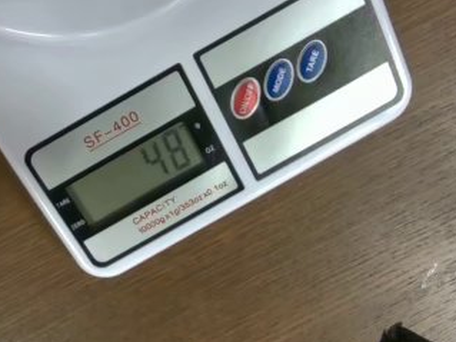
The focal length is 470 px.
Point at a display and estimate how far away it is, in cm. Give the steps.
Position in the image: (167, 156)
Edges: (77, 206), (193, 142)
Size in the image = √((193 - 77)² + (206 - 142)²) = 132 px
Real size ≈ 5.1 cm
Distance = focal length · real size / size in the image = 470 · 5.1 / 132 = 18.2 cm
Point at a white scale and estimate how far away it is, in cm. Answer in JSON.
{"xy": [173, 75], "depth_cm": 17.2}
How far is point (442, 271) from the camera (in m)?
0.214
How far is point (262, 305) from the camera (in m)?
0.212
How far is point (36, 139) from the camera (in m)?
0.172
